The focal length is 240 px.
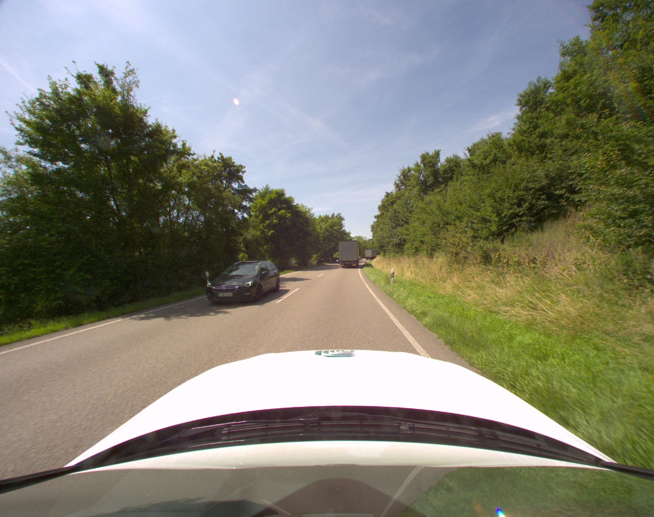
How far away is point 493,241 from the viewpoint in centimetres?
1053

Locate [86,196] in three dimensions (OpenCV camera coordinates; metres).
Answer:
(-8.76, -2.13, 8.75)

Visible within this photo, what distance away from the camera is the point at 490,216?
1234 cm

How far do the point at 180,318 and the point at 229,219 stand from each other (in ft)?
37.3

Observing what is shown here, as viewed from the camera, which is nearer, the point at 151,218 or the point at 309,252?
the point at 151,218

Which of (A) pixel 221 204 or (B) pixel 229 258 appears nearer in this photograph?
(A) pixel 221 204

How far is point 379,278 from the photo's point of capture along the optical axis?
15328mm

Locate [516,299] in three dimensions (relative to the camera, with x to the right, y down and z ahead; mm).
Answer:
(4207, 941, 5556)

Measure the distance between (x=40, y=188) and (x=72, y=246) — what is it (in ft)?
6.41

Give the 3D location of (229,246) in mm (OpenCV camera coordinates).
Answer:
(-8238, -820, 19707)

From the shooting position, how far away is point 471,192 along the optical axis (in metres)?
12.9

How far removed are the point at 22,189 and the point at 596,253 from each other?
15836mm

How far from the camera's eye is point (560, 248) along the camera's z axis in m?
8.02

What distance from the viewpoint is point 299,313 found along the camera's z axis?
6.78 meters

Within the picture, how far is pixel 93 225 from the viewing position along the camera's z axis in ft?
29.4

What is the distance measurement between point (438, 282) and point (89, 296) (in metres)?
13.0

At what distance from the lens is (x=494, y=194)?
13.1 metres

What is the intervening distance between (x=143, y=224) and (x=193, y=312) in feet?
21.7

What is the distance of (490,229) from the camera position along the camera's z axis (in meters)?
12.4

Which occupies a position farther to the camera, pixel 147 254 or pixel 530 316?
pixel 147 254

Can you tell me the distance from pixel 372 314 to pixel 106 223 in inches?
426

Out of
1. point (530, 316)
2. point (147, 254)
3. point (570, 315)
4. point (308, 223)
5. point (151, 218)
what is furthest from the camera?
point (308, 223)

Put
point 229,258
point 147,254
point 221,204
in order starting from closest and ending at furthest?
1. point 147,254
2. point 221,204
3. point 229,258
